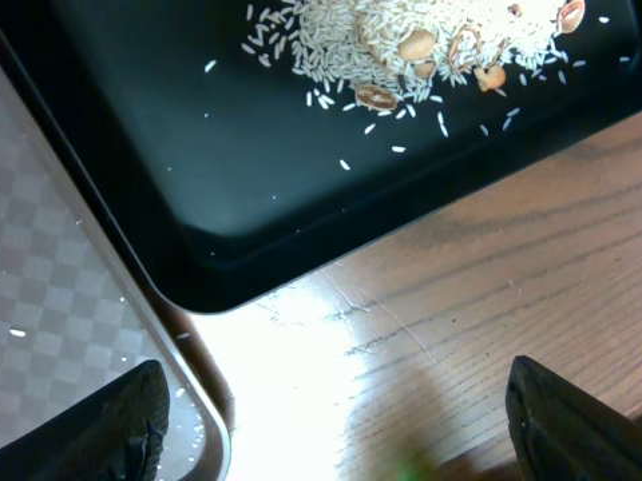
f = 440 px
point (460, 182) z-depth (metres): 0.201
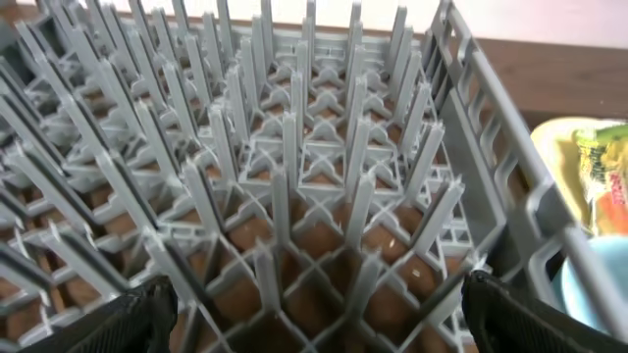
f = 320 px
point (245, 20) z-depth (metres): 0.525
